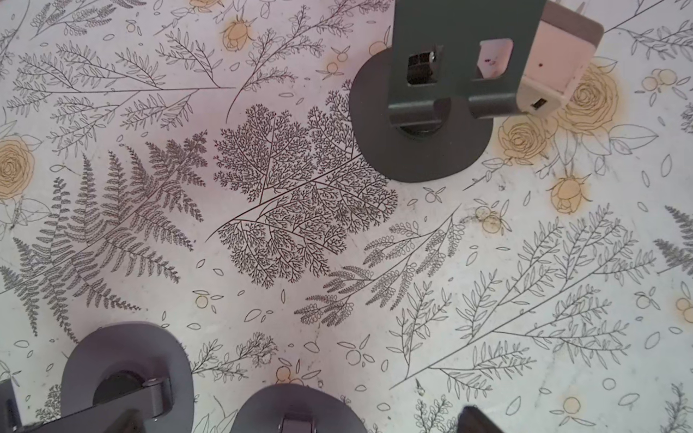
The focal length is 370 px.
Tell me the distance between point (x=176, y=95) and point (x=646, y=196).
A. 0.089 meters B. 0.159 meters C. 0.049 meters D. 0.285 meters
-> D
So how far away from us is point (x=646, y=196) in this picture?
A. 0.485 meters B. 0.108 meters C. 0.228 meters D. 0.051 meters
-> C
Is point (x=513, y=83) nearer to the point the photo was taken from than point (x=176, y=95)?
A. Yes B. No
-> A
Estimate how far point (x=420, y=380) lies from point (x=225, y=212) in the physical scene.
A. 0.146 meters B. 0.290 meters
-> A
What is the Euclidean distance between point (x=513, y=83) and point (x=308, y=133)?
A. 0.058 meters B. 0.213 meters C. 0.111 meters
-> C
